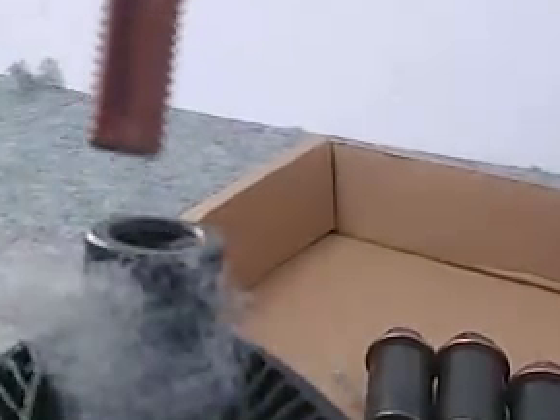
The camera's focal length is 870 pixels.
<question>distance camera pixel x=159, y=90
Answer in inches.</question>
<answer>3.7 inches from the camera.</answer>
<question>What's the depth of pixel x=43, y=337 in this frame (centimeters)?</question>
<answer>Roughly 11.3 centimeters.</answer>
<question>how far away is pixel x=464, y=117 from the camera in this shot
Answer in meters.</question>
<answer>Depth: 0.433 meters.</answer>
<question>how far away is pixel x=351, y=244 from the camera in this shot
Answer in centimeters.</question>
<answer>The depth is 33.9 centimeters.</answer>
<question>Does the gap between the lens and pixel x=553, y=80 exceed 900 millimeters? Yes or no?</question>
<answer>No</answer>
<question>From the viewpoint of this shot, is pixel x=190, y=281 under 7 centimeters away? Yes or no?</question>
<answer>No</answer>
